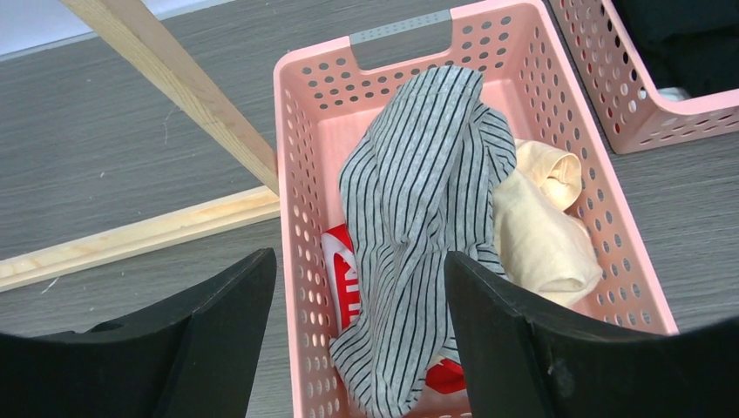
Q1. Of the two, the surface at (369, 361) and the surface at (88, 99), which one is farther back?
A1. surface at (88, 99)

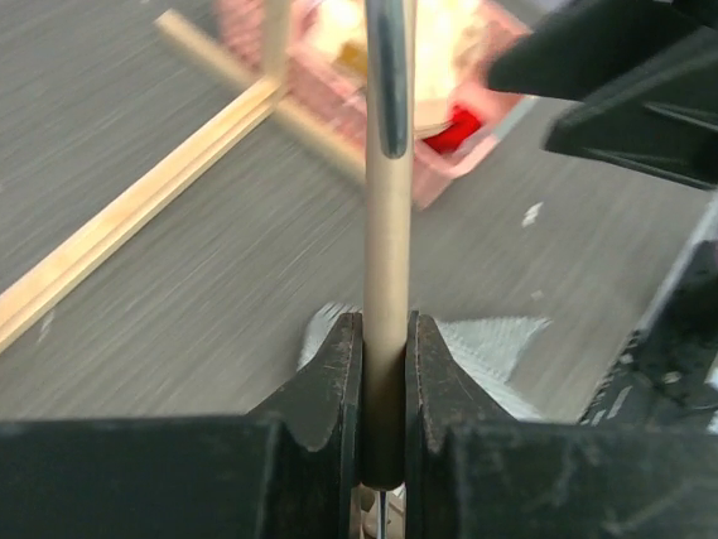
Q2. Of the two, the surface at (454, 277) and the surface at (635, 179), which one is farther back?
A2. surface at (635, 179)

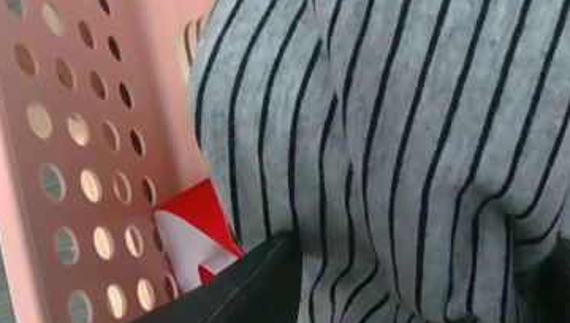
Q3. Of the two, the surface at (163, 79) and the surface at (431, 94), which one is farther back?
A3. surface at (163, 79)

